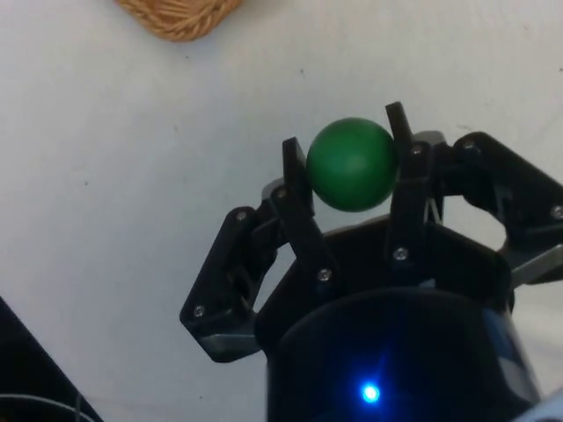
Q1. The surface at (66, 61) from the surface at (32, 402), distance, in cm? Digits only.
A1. 49.9

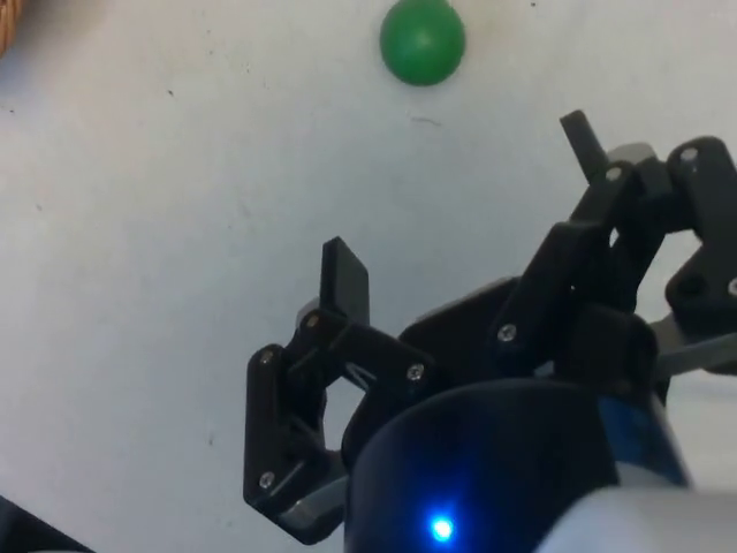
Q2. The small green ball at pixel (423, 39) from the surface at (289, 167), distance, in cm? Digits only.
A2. 12.7

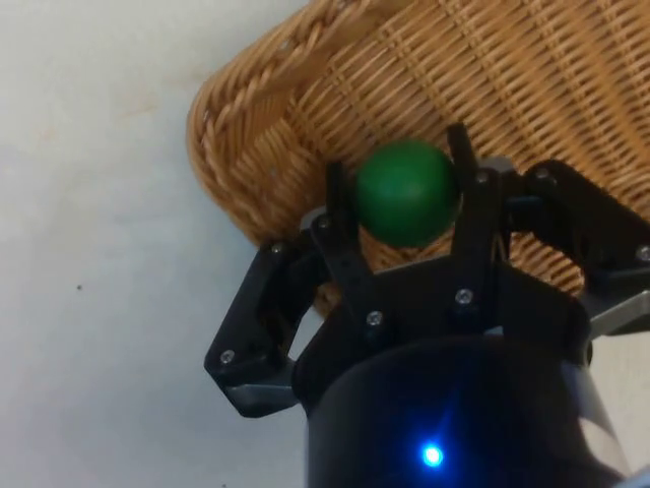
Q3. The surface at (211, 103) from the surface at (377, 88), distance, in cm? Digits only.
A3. 8.0

